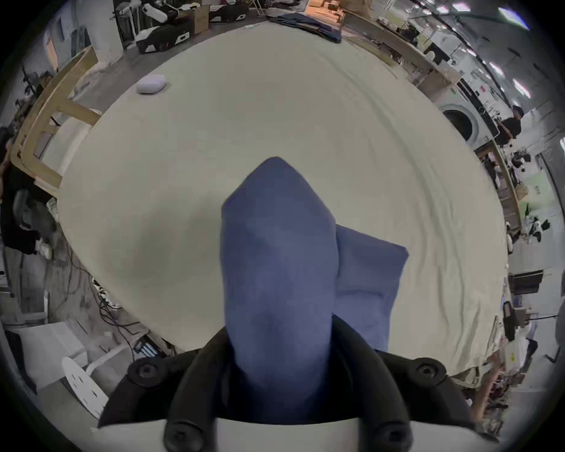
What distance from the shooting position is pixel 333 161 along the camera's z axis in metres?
0.23

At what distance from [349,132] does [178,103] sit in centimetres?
28.5

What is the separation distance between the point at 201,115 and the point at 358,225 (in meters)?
0.27

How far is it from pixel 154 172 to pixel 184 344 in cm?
22.1

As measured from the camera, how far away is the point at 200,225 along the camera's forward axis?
0.18 meters

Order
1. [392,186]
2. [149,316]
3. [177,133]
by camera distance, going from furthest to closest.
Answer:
[392,186]
[177,133]
[149,316]

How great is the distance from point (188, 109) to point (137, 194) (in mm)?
149

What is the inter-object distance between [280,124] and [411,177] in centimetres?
25.2

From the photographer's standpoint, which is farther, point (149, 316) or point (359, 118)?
point (359, 118)

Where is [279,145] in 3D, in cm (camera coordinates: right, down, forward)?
(-0.4, -10.8, 21.7)

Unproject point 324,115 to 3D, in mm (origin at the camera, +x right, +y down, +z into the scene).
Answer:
(68, -180, 240)

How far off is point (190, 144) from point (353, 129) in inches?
9.99

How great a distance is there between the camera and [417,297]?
226 millimetres

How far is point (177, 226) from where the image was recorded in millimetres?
178

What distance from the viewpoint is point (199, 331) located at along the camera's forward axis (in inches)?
6.47

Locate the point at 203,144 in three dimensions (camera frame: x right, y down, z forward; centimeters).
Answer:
(-10.5, -10.8, 19.9)

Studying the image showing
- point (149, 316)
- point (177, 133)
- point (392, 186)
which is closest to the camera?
point (149, 316)

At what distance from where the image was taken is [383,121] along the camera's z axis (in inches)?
10.93

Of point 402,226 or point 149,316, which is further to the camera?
point 402,226

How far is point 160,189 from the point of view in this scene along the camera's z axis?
0.18 metres

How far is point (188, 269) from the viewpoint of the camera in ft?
0.57

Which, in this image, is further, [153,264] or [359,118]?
[359,118]

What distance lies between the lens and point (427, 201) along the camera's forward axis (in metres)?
0.26
